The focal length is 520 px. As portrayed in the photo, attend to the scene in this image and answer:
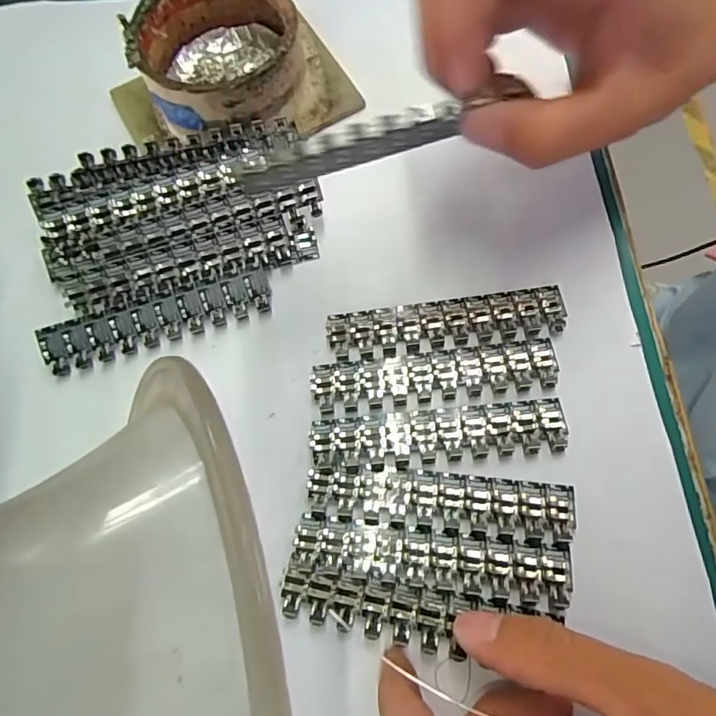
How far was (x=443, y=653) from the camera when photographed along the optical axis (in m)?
0.20

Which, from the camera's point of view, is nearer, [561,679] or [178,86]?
[561,679]

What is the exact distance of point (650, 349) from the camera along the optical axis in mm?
238

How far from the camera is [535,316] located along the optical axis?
243 mm

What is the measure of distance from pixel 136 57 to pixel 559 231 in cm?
22.4

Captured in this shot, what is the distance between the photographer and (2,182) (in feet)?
1.22

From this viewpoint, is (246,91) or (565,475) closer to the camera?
(565,475)

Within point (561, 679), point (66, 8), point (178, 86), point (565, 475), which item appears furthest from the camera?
point (66, 8)

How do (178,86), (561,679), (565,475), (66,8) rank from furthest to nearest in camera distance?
(66,8), (178,86), (565,475), (561,679)

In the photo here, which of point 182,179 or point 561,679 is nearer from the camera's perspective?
point 561,679

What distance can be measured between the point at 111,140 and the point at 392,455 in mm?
336

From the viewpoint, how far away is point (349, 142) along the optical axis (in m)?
0.19

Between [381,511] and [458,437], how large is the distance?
46mm

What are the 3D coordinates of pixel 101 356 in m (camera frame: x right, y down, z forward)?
(-0.122, -0.001, 0.248)

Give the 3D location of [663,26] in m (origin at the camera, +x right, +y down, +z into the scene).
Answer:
(0.102, -0.110, 0.173)

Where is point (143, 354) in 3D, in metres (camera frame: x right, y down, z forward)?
(-0.103, -0.002, 0.249)

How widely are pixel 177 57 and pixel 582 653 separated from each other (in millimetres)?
343

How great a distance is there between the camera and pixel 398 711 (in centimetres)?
17.2

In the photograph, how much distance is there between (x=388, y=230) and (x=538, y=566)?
170 millimetres

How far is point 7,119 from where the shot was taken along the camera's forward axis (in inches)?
14.14

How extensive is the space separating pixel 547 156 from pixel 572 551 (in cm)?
15.3

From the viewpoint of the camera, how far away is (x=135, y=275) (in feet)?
0.83

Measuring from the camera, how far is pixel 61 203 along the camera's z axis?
0.26 meters
